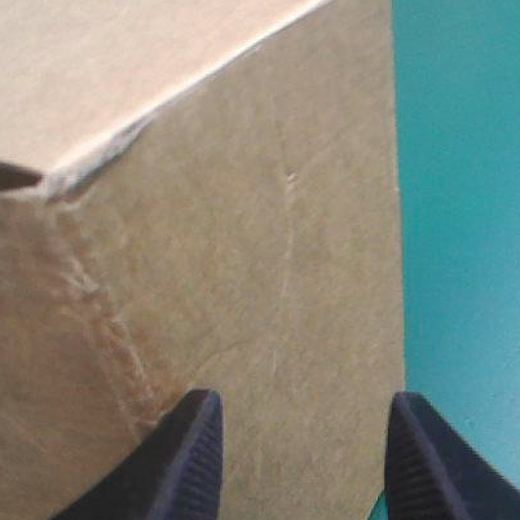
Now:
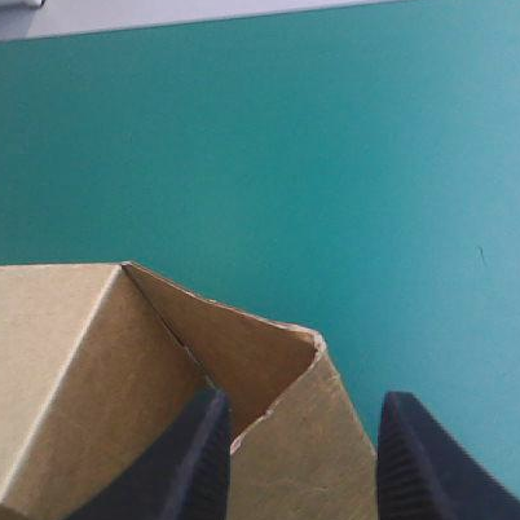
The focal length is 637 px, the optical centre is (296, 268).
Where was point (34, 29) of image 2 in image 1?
out of view
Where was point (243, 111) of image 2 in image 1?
out of view
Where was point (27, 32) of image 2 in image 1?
out of view
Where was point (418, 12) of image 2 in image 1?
out of view
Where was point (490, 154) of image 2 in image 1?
out of view
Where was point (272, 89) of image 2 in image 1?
out of view
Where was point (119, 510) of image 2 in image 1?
on the gripper
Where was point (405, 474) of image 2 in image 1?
on the gripper
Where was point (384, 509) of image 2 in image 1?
on the gripper
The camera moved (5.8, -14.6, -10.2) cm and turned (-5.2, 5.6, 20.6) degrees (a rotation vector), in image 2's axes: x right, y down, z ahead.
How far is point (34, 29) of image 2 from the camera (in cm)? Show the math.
Same point in image 1: out of view, so can't triangulate
Estimated depth ~ 76.8 cm
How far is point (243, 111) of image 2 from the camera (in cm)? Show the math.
Same point in image 1: out of view, so can't triangulate
Estimated depth ~ 52.8 cm
